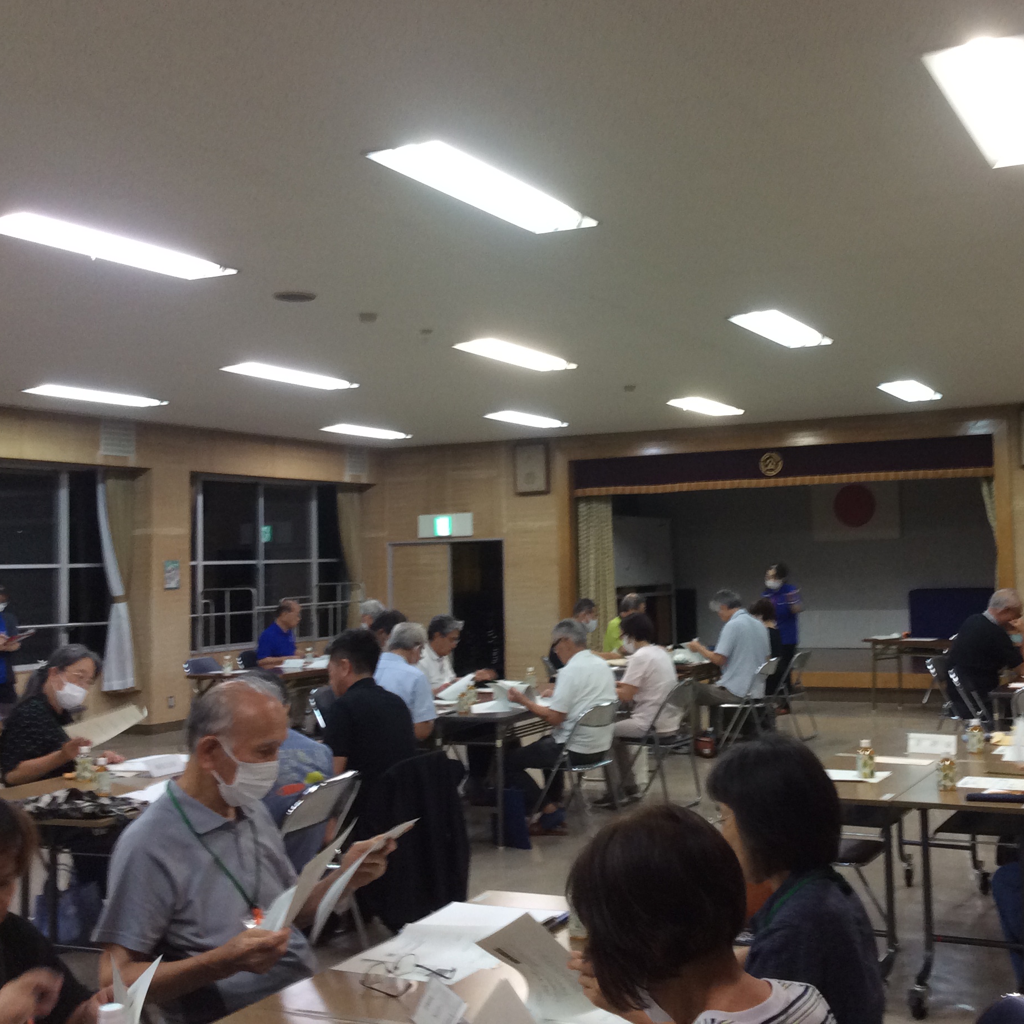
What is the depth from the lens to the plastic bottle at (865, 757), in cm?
473.9
